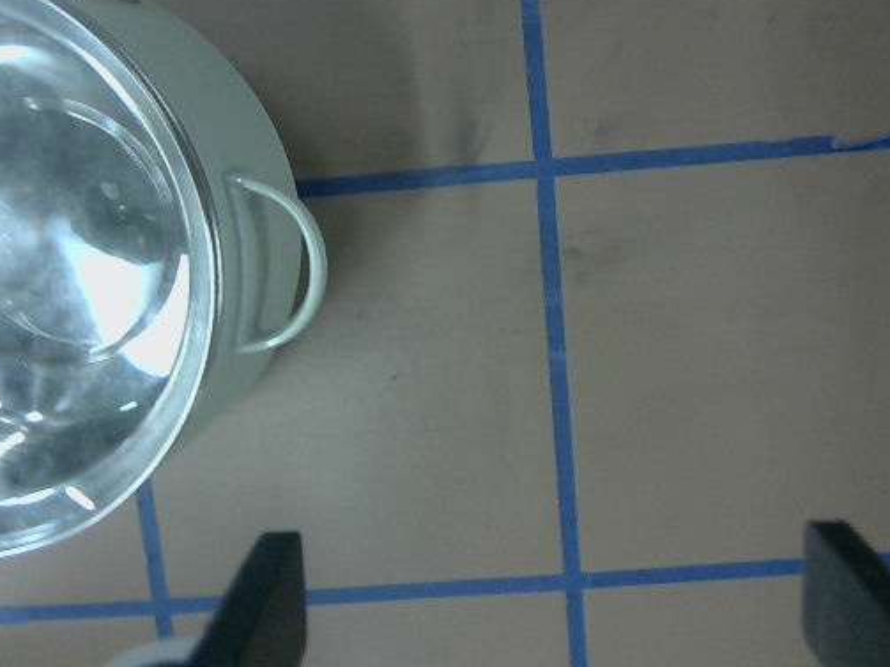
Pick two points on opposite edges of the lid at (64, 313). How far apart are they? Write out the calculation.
Real size ≈ 21.0 cm
Edge pixels: (64, 9), (64, 535)
Size in pixels = 535 - 9 = 526 px
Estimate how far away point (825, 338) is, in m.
0.446
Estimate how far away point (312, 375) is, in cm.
45.8
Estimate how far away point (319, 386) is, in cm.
45.9
